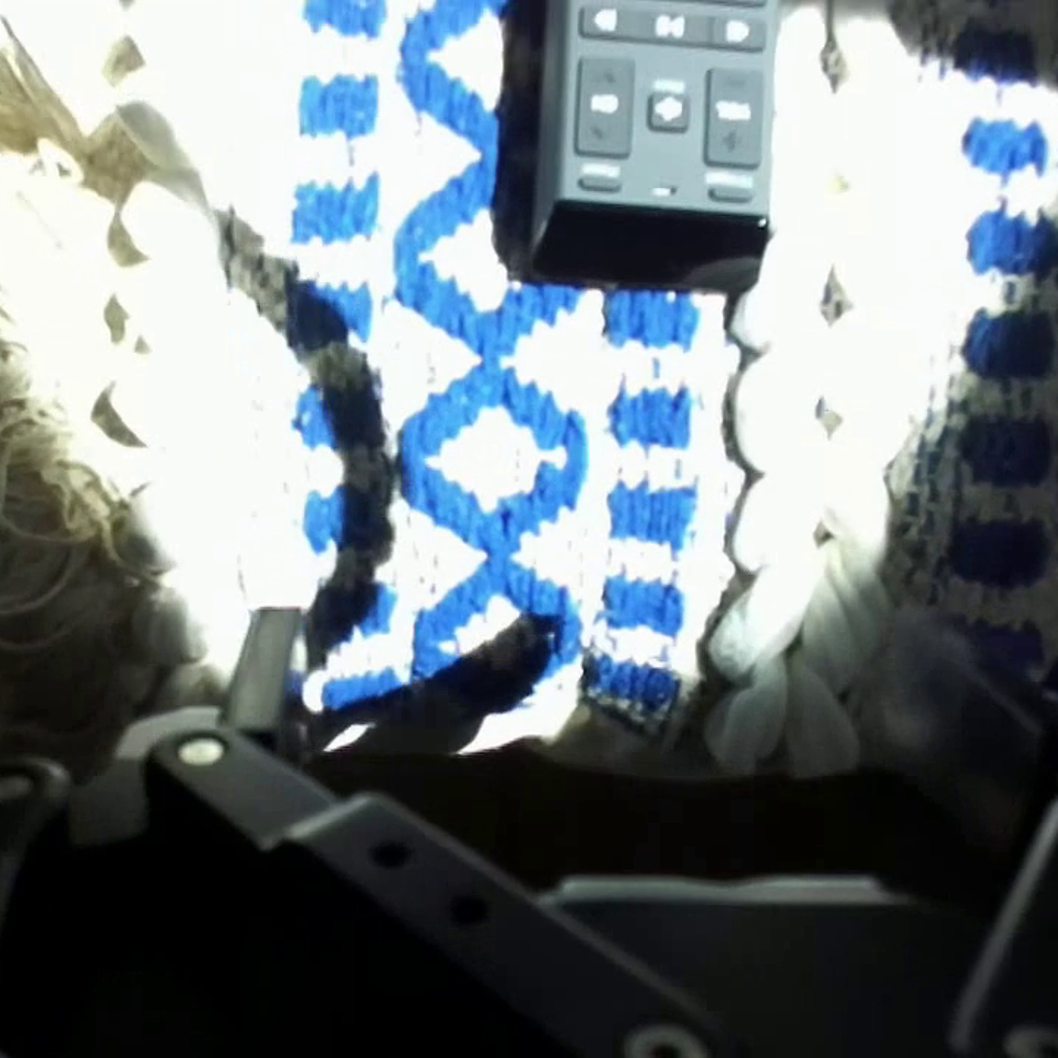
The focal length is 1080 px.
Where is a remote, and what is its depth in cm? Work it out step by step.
Pixel: (654, 63)
Edges: (535, 146), (767, 146)
Size in the image = 767 - 535 = 232 px
Actual size ≈ 4.4 cm
Distance = focal length · actual size / size in the image = 1080 · 4.4 / 232 = 20.5 cm
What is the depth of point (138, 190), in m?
0.213
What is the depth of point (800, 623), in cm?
21.5
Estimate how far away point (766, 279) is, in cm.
21.5
